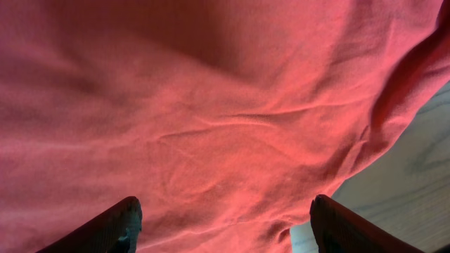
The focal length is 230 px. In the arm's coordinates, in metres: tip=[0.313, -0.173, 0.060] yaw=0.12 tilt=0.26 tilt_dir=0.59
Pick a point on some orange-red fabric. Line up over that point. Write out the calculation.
Orange-red fabric: at (209, 107)
Where the gripper would land: (201, 141)
Gap right in the image ≈ 0.006 m
Gap up in the image ≈ 0.024 m
Image right, in the arm's axes = (cos(yaw), sin(yaw)) = (cos(0.12), sin(0.12)) = (0.993, 0.120)
Image up, in the arm's axes = (-sin(yaw), cos(yaw)) = (-0.120, 0.993)
Move = gap right × image right + gap up × image up = 0.006 × (0.993, 0.120) + 0.024 × (-0.120, 0.993) = (0.003, 0.025) m
Target = tip + move = (0.313, -0.173) + (0.003, 0.025) = (0.316, -0.148) m
Length of the move = √(0.003² + 0.025²) = 0.025 m
Lined up before moving (within 0.02 m)? 0.025 ≥ 0.02, so no
